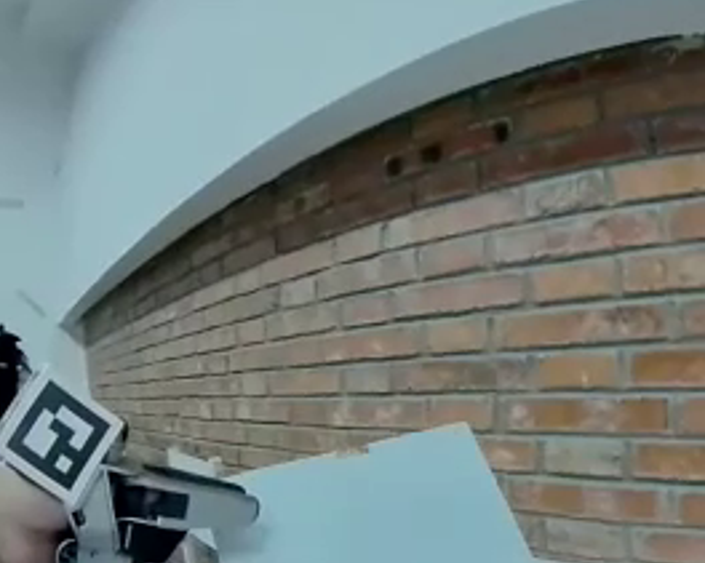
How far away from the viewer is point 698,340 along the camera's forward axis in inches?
13.32

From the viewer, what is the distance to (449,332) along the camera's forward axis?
58.1 cm

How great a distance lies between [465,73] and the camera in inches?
20.71

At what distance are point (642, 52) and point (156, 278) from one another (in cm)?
143.5

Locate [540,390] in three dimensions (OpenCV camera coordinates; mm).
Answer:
(239, 136, 468)

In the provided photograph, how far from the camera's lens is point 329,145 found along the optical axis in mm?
746

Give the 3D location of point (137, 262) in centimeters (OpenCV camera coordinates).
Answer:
(-69.7, -8.2, 136.9)

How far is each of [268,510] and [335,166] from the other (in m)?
0.634

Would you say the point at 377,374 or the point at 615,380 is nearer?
the point at 615,380

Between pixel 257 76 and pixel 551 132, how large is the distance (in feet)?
1.735

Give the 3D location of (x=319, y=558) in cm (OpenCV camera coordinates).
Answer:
(-4.3, 22.5, 29.6)

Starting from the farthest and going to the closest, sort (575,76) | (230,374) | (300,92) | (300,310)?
1. (230,374)
2. (300,310)
3. (300,92)
4. (575,76)

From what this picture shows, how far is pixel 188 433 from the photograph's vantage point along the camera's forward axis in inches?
47.47

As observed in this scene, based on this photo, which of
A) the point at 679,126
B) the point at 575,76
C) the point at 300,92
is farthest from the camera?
the point at 300,92

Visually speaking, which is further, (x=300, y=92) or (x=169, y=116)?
(x=169, y=116)

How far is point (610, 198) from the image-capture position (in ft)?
1.446

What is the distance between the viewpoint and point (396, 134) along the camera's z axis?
0.706 m

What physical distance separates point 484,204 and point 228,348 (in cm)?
72.8

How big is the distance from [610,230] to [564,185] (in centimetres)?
8.9

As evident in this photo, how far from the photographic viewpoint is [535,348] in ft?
1.582

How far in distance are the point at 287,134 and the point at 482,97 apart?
1.008 feet

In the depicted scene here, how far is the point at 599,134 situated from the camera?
46.2cm

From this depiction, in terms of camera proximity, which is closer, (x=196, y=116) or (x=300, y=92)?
(x=300, y=92)
